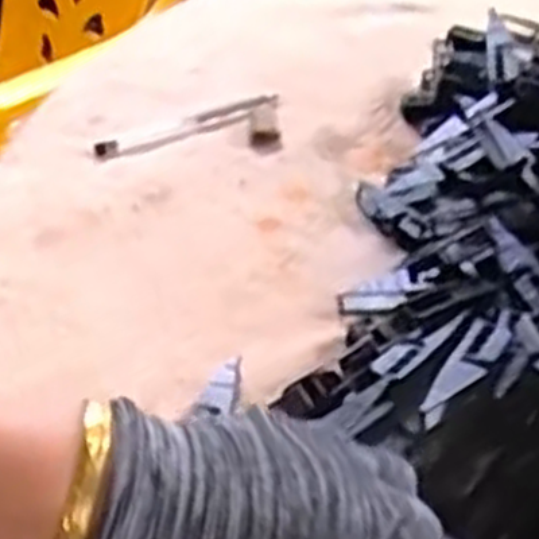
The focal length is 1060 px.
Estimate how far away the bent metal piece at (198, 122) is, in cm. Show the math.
Edges: (93, 143), (279, 122)
Actual size ~ 11.2 cm
Size in pixels = sqrt((279 - 93)**2 + (143 - 122)**2) = 187 px
Distance from the camera = focal length * actual size / size in pixels = 1060 * 11.2 / 187 = 63.5 cm
